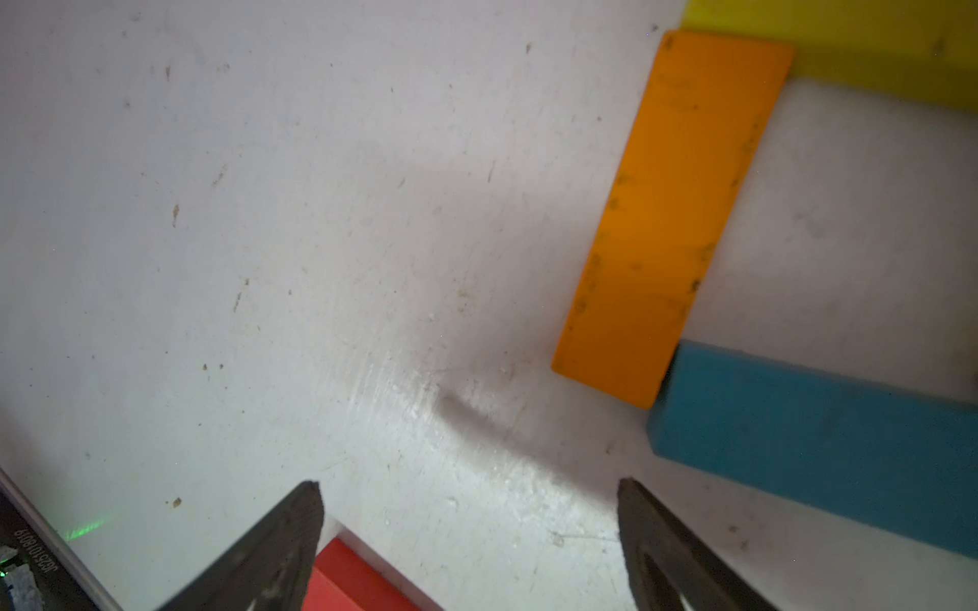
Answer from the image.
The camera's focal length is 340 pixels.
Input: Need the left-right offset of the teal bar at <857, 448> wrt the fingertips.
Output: 89 mm right, roughly.
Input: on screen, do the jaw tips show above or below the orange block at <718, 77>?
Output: In the frame, the jaw tips are below the orange block at <718, 77>.
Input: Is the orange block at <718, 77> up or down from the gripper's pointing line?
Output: The gripper should go up.
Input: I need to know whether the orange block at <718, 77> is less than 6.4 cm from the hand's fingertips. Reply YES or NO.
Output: NO
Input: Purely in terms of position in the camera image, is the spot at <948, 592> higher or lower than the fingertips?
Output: The spot at <948, 592> is lower in the camera image.
